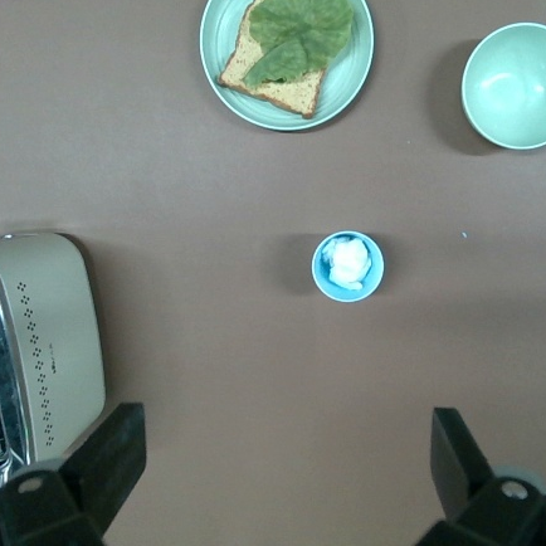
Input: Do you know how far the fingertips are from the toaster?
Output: 394 millimetres.
